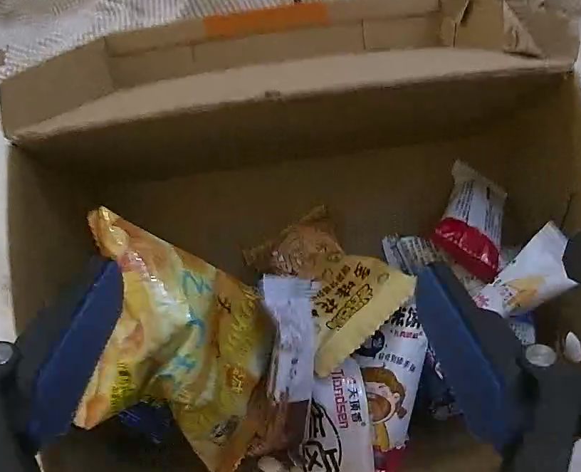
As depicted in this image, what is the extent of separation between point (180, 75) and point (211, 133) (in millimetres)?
158

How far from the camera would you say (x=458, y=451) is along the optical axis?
19.6 centimetres

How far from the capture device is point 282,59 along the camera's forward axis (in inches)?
12.90

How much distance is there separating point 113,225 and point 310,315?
0.301ft

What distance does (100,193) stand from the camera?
26.4cm

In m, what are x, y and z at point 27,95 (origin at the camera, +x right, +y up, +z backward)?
(-0.133, 0.065, -0.184)

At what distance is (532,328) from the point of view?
0.680 ft

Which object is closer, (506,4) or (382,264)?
(382,264)

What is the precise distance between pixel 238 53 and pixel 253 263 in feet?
0.565

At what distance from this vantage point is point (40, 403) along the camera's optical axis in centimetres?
6.8

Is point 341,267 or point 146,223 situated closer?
point 341,267

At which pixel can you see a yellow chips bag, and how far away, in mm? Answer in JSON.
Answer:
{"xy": [171, 333], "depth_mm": 148}

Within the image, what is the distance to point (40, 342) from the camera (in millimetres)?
79

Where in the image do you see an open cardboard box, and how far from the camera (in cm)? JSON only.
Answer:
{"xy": [287, 112], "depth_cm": 18.8}

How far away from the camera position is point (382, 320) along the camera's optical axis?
188mm

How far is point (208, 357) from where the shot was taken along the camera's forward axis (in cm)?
15.6

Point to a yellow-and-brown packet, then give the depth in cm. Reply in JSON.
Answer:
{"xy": [337, 283], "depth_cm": 21.4}

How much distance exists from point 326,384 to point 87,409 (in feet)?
0.328

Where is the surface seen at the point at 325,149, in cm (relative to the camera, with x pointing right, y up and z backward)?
(2.1, 5.1, -25.7)

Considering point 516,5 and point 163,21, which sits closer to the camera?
point 516,5
